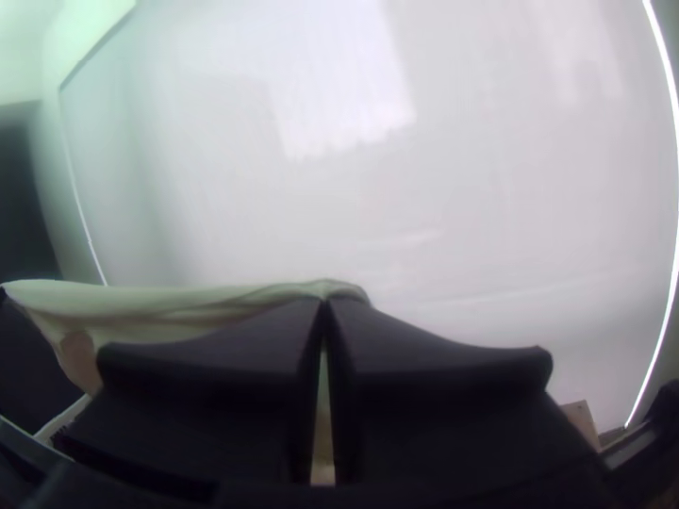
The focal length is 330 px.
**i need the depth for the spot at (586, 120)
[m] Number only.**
0.446

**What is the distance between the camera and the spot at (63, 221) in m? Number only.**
1.054

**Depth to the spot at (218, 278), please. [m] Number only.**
0.828

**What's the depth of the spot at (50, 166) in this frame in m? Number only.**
0.975

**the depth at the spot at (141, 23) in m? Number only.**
0.622

